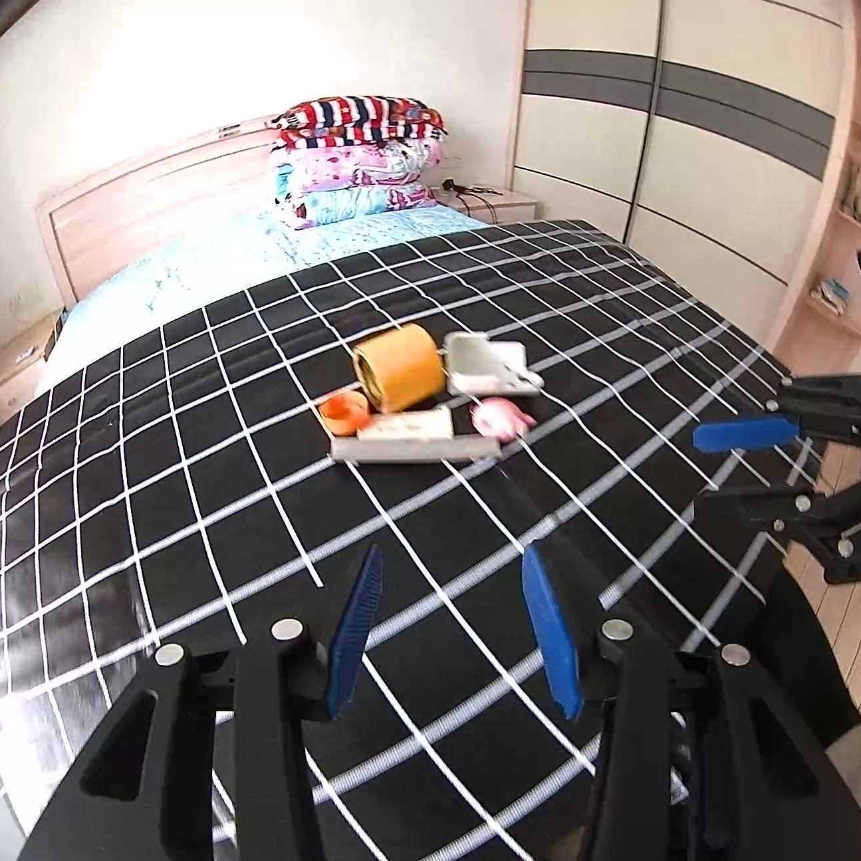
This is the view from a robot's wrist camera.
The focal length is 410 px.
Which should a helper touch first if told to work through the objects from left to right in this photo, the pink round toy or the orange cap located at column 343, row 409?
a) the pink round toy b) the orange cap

b)

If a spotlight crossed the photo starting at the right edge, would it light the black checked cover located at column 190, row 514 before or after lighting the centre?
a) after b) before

a)

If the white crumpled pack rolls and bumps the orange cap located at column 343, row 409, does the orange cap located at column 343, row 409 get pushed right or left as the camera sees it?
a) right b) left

b)

